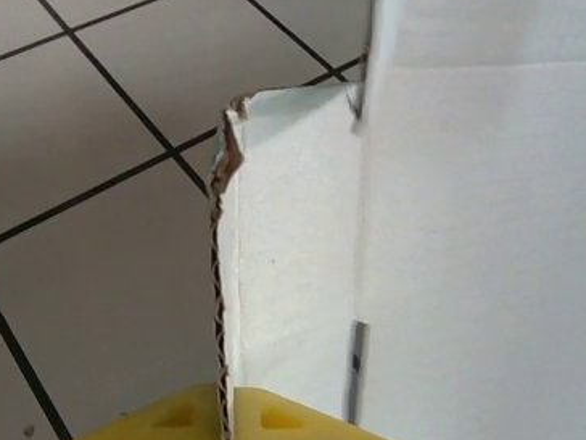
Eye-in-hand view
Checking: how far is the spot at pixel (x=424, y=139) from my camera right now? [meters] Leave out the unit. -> 0.114
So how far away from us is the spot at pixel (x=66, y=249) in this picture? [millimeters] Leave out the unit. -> 248
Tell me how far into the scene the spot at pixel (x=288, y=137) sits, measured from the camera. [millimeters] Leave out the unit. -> 87
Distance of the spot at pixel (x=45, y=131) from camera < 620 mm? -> yes
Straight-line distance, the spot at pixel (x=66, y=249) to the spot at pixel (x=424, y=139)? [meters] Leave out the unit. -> 0.177
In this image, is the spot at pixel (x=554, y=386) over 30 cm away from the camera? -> no
